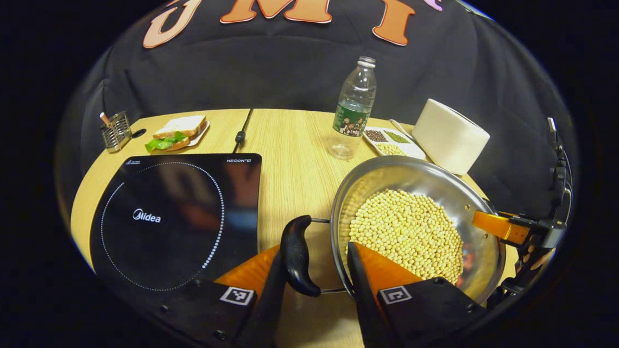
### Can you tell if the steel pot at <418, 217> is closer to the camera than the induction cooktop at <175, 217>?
nope

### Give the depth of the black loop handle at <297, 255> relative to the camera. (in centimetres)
It's about 11.2 centimetres away.

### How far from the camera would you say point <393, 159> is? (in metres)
0.227 metres from the camera.

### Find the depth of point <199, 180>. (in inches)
About 7.3 inches from the camera.

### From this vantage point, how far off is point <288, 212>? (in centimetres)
It's roughly 23.2 centimetres from the lens.

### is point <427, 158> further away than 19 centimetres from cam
yep

